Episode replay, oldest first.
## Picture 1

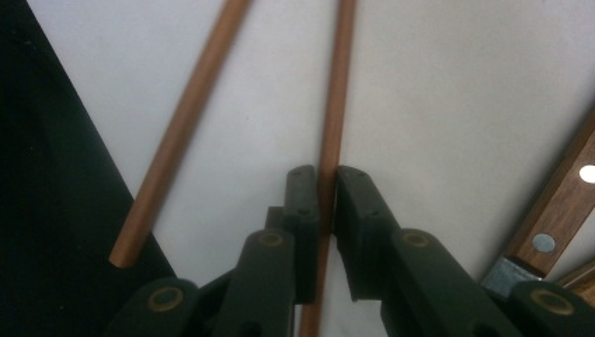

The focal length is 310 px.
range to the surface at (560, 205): 10.0 cm
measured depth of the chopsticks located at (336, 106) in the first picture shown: 10.9 cm
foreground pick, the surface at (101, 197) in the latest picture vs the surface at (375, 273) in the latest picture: the surface at (375, 273) in the latest picture
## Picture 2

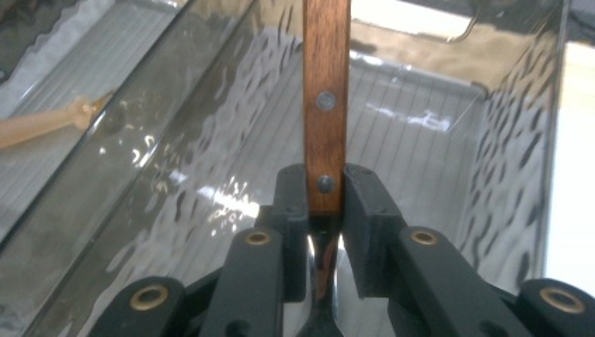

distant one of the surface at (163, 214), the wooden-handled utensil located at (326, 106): the surface at (163, 214)
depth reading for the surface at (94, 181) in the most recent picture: 14.4 cm
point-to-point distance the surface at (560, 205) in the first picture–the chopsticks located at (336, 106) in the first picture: 8.1 cm
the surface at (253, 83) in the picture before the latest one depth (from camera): 11.0 cm
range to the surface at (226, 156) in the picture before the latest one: 11.1 cm
